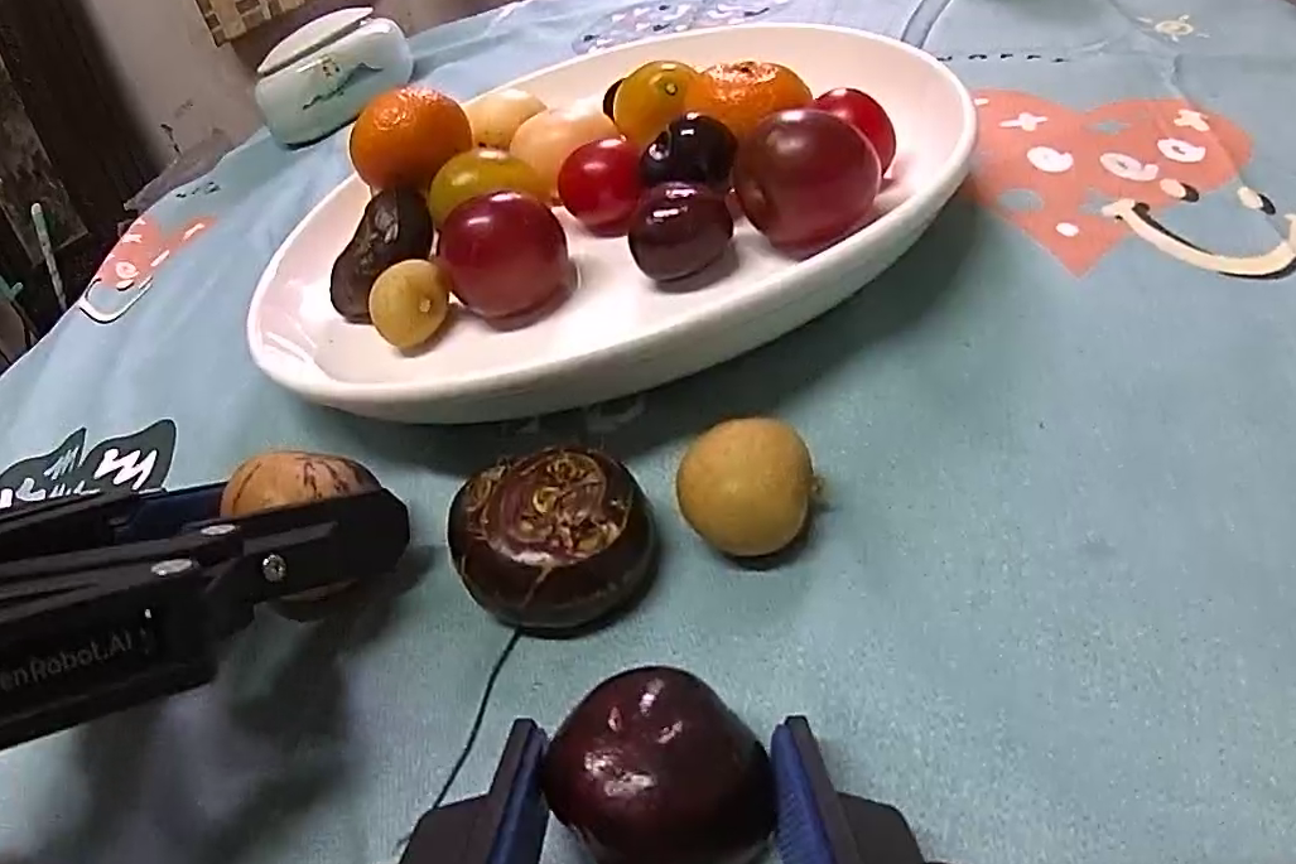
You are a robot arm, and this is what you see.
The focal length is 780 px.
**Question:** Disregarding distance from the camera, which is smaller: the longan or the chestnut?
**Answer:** longan

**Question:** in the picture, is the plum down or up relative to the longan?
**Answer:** down

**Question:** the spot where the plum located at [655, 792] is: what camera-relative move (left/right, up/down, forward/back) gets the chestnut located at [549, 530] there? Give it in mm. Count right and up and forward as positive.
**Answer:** 21, -38, -42

